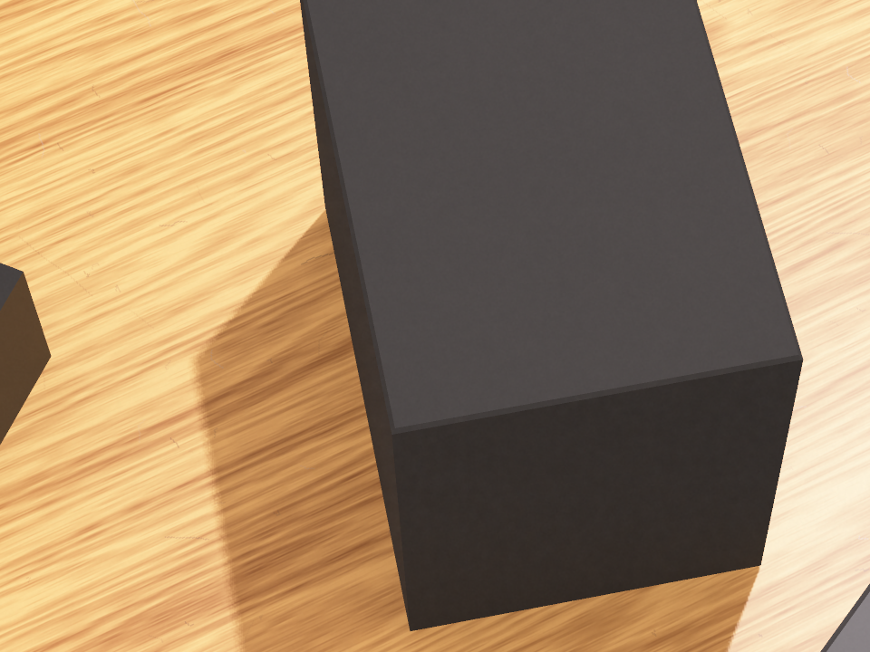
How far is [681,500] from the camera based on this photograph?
0.536 m

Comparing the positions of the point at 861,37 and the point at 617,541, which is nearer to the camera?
the point at 617,541

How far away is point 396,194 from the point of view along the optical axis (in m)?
0.510

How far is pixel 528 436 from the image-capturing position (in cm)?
49.7

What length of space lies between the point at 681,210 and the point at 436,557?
0.299ft

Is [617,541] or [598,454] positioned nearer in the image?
[598,454]

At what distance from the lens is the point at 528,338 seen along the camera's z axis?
49.3 cm

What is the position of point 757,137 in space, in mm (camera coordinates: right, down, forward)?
(79, -46, 631)

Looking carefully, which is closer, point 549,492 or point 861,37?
point 549,492

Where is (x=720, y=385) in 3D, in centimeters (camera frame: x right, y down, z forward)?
(5.4, 1.1, 49.3)

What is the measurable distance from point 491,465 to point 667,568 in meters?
0.078

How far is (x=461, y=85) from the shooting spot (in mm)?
522

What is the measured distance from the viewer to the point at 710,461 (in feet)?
1.714

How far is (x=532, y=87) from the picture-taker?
1.711 ft

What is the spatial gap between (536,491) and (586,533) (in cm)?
2.8

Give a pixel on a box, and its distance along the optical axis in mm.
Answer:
(551, 295), 498 mm

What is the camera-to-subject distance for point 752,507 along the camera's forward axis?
547mm

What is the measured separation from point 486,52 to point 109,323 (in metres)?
0.134
